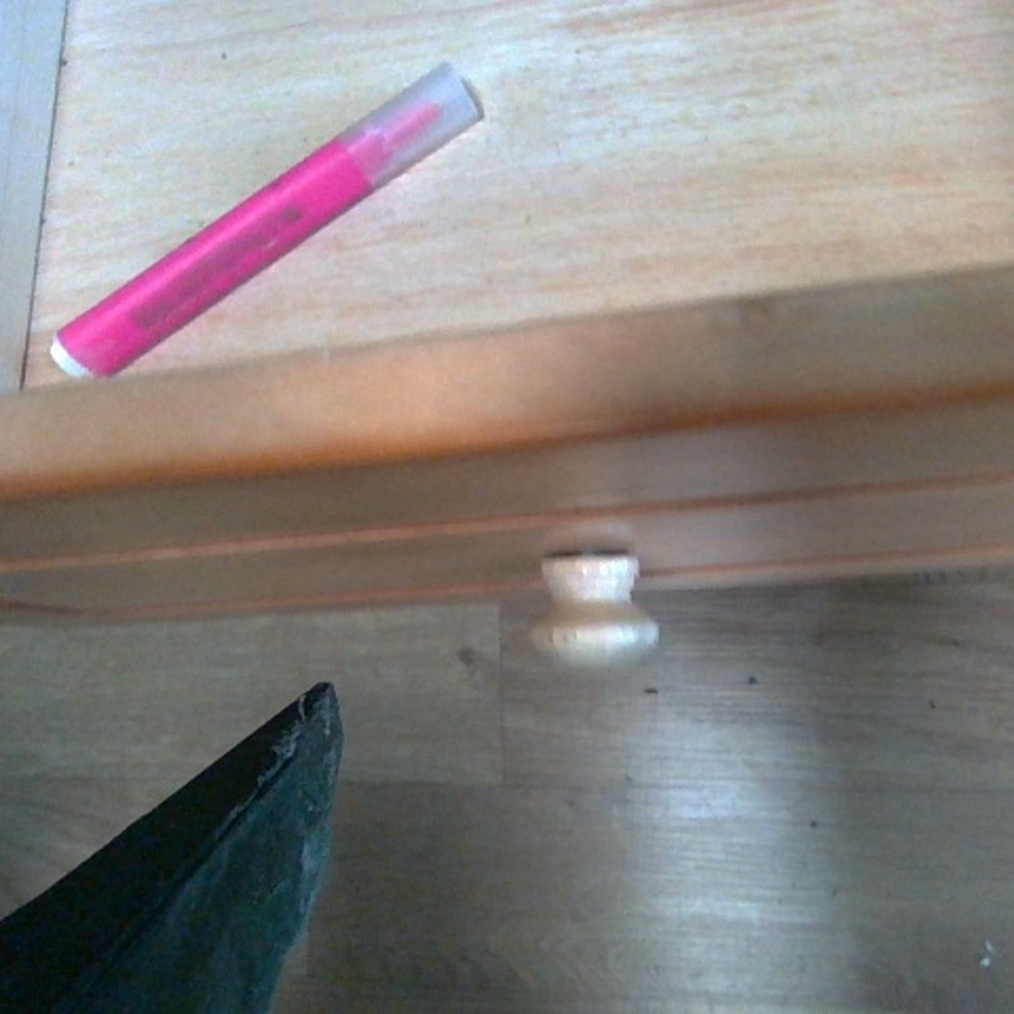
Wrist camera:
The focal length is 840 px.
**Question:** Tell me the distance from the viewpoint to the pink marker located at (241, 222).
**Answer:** 21.9cm, roughly.

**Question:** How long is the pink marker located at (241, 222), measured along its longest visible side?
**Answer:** Approximately 13.4cm.

